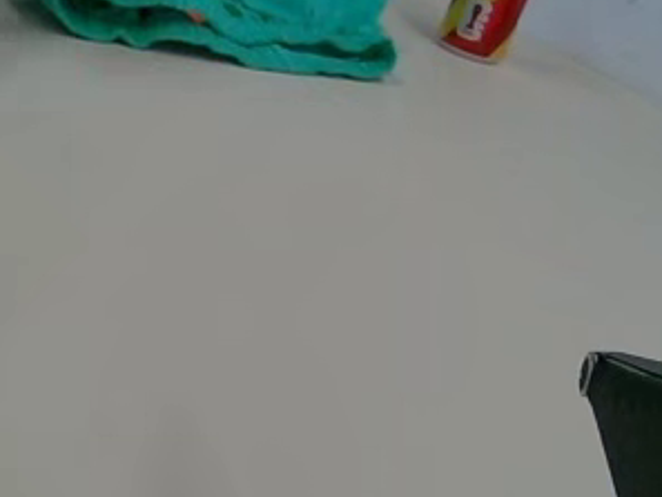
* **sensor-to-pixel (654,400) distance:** 3.5 inches
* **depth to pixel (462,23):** 27.4 inches
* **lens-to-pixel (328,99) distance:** 19.4 inches
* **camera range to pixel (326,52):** 21.8 inches
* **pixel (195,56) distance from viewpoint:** 19.3 inches
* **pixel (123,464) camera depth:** 7.4 inches
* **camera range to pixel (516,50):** 30.8 inches
